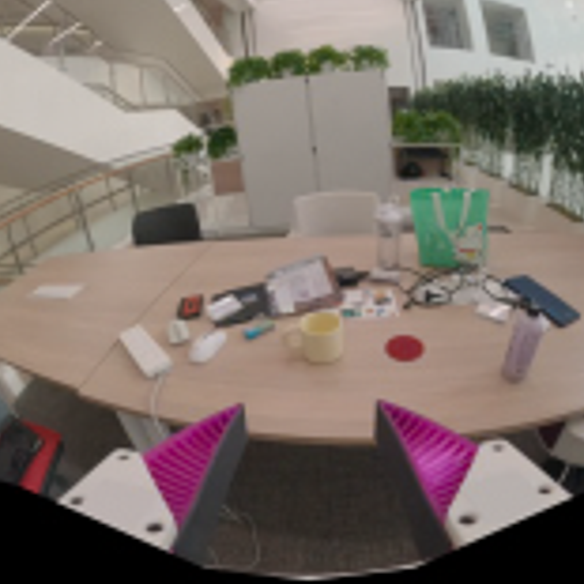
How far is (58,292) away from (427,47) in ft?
22.72

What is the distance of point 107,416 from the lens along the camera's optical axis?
6.509 ft

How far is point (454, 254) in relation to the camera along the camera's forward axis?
1.00m

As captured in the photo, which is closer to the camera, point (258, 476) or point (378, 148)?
point (258, 476)

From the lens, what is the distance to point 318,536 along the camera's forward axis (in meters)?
1.21

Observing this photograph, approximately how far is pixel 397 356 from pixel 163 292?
838mm

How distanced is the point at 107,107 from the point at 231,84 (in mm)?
2162

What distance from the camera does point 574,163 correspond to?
83.33 inches

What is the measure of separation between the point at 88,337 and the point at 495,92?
16.367 ft

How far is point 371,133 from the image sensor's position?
3.05m

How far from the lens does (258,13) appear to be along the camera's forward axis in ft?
16.33

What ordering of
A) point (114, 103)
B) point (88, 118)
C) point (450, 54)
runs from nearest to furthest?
point (88, 118), point (114, 103), point (450, 54)

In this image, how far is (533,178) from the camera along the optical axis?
3.11 metres

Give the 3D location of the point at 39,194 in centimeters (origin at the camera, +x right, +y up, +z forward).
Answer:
(-311.3, 114.5, 295.9)

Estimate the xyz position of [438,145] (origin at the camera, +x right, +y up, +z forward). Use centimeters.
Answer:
(178.3, 179.8, 345.6)

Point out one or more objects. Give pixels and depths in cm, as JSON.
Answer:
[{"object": "small yellow cup", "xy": [325, 337], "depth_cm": 69.6}, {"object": "distant table", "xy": [77, 352], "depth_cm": 84.5}, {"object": "grey bottle", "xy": [521, 348], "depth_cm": 52.7}]

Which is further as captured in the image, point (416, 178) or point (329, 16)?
point (329, 16)

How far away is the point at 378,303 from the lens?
3.004ft
